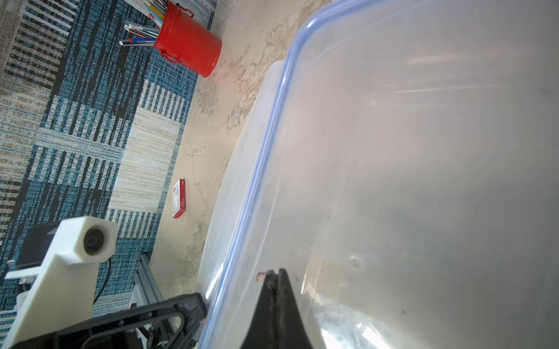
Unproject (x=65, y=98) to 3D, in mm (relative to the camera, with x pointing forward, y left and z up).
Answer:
(441, 473, 156)

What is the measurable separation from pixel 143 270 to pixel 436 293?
584 mm

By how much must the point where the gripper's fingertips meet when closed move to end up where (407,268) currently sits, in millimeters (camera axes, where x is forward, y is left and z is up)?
(42, -91, -12)

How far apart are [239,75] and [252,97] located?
8.2cm

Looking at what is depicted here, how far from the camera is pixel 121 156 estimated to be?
0.516 m

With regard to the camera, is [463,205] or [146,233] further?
[146,233]

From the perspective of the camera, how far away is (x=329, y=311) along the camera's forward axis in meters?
0.165

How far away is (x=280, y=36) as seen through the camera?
31.1cm

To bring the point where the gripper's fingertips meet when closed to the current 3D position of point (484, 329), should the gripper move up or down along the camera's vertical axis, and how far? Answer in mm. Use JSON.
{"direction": "down", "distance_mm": 30}

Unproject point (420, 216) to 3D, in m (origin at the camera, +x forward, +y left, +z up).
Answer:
(0.136, -0.100, -0.028)

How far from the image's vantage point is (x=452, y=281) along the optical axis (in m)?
0.121

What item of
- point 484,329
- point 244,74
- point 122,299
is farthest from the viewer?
point 122,299

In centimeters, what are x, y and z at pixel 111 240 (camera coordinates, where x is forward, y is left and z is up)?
(14.4, 12.1, -4.6)

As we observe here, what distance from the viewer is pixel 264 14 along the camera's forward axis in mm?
365

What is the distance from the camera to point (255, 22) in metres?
0.382

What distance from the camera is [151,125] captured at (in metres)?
0.550

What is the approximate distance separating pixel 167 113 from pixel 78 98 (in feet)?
0.602

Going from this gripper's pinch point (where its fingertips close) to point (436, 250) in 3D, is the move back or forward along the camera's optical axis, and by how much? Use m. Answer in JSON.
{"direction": "forward", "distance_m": 0.033}

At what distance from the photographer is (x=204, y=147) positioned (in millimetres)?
418

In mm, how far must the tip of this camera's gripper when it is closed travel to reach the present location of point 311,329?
113

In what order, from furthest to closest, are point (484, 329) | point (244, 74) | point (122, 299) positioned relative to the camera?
point (122, 299) → point (244, 74) → point (484, 329)

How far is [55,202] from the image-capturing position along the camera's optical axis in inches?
17.64

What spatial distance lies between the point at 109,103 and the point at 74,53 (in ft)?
0.353

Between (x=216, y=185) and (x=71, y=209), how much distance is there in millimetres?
403

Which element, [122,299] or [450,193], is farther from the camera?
[122,299]

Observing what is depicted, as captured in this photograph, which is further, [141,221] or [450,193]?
[141,221]

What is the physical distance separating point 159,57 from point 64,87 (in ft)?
0.725
